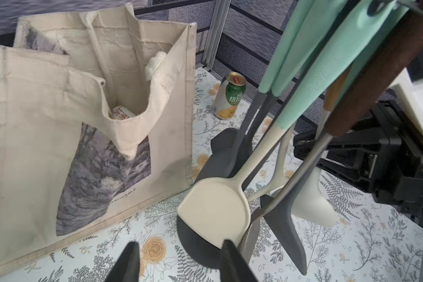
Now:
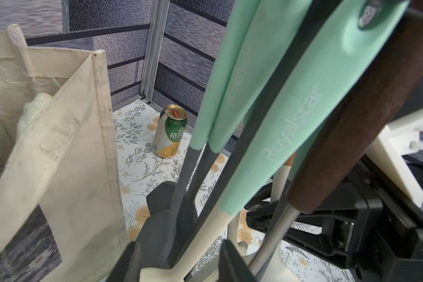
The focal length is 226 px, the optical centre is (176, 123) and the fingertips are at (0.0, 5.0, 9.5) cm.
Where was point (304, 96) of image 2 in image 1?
[335, 52]
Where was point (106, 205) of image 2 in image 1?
[181, 142]
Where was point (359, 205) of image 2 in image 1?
[382, 141]
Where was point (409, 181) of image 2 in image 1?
out of view
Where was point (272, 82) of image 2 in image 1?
[320, 44]
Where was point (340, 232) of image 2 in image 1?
[367, 164]
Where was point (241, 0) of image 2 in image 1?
out of view
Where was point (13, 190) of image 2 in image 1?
[153, 103]
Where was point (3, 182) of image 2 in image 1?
[150, 97]
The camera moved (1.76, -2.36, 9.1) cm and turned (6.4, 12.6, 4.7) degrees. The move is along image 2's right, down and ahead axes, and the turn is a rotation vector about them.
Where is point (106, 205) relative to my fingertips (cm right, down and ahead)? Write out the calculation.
Match in image 1: (181, 142)
Lens distortion: small, but non-square pixels can throw off triangulation
Depth: about 30.3 cm
Right of the camera: about -9.3 cm
Down from the camera: about 10.4 cm
From the fingertips = (right, down, depth) - fingertips = (-9.3, 10.4, 30.3) - (0.0, 5.0, 9.5) = (-9.3, 5.4, 20.8) cm
Is that point where the fingertips would close? no
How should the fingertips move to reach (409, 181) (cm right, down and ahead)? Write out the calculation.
Match in image 1: out of view, so can't triangulate
Depth: about 14.2 cm
Right of the camera: about 14.7 cm
Down from the camera: about 3.4 cm
From the fingertips = (right, down, depth) - fingertips = (14.7, 3.4, 14.2) - (0.0, 5.0, 9.5) = (14.7, -1.6, 4.7) cm
Is that point where the fingertips would close? no
